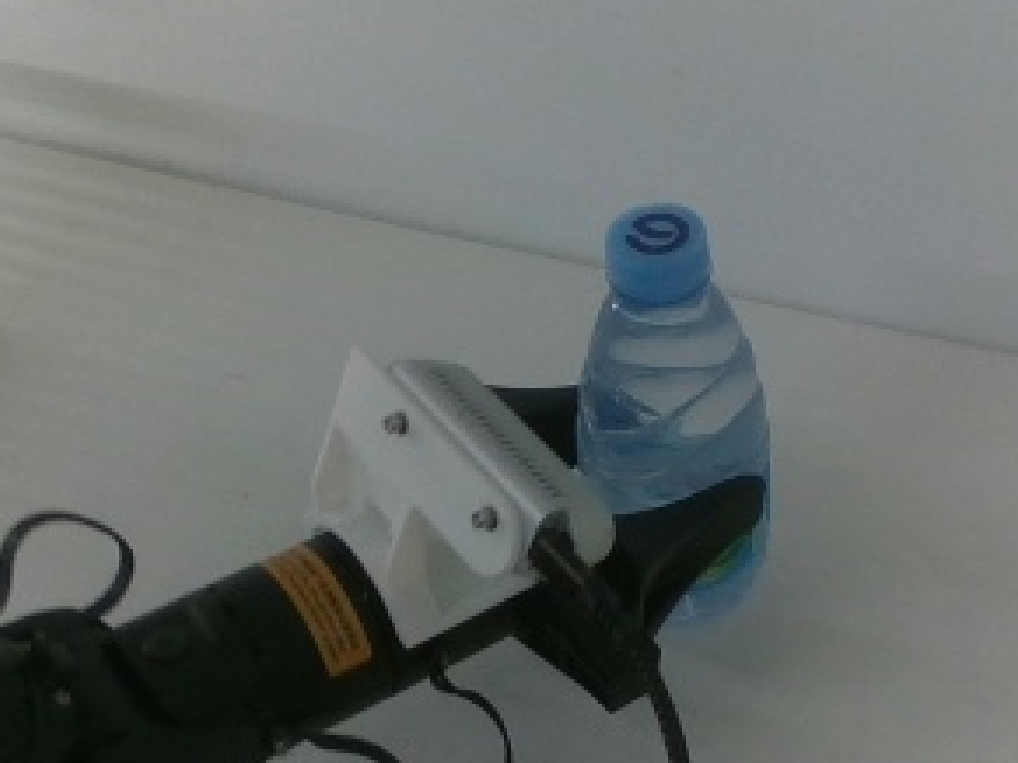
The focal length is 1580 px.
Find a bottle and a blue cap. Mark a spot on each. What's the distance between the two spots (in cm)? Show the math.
Bottle: pixel (673, 418), depth ≈ 49.2 cm
Blue cap: pixel (655, 239), depth ≈ 45.7 cm
Offset in the image plane ≈ 5.0 cm
Depth offset = 49.2 - 45.7 = 3.5 cm
Straight-line distance = √(offset in the image plane² + depth offset²) = √(5.0² + 3.5²) = 6.1 cm
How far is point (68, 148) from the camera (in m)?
0.843
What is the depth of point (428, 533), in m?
0.456
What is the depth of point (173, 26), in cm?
73.9
